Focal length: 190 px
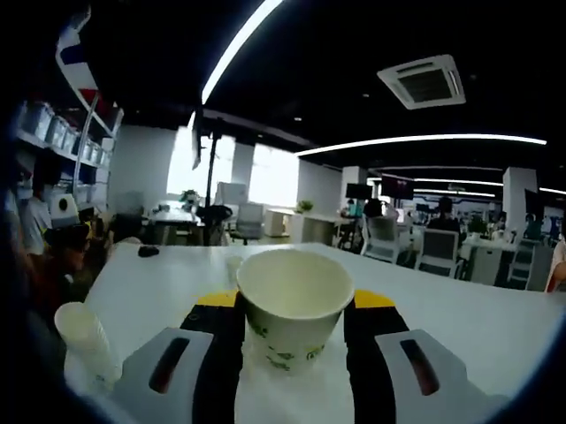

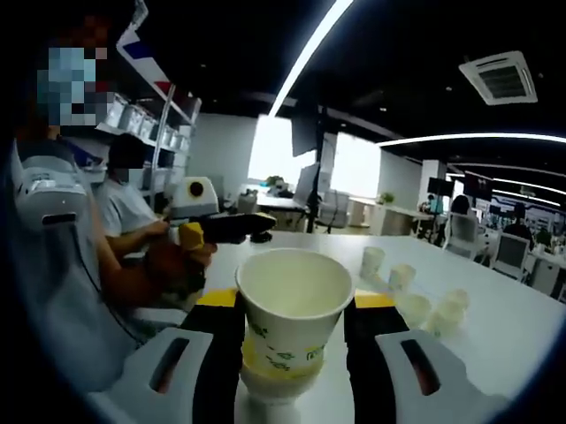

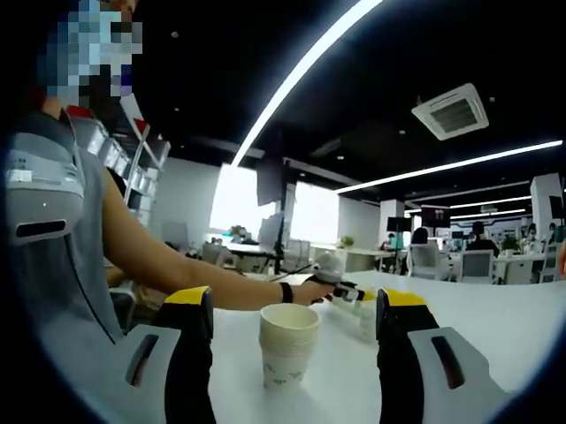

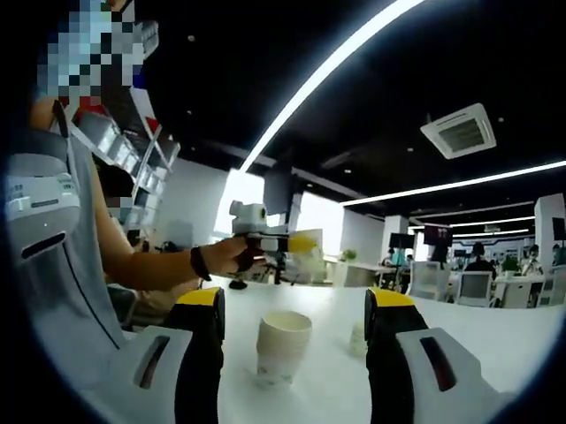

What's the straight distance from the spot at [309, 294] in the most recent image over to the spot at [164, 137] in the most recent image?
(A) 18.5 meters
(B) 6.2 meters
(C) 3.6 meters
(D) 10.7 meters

C

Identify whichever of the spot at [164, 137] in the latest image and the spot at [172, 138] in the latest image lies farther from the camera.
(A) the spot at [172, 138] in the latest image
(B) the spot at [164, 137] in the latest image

A

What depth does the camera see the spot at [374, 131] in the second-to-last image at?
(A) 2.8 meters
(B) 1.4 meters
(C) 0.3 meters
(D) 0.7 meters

A

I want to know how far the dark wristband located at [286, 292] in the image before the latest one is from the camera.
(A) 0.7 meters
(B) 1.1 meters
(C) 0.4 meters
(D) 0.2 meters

C

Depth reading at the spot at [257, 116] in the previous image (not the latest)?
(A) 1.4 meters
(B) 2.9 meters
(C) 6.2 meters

B

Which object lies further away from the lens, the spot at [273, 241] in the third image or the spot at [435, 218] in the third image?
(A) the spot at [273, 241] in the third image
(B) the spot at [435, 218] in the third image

B

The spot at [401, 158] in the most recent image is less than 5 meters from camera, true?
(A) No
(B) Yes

B

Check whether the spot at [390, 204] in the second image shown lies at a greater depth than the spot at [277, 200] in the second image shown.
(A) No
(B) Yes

B

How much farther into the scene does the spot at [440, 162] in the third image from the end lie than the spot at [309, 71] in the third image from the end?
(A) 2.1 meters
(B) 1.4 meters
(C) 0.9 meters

A

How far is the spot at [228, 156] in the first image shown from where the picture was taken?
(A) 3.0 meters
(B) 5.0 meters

B

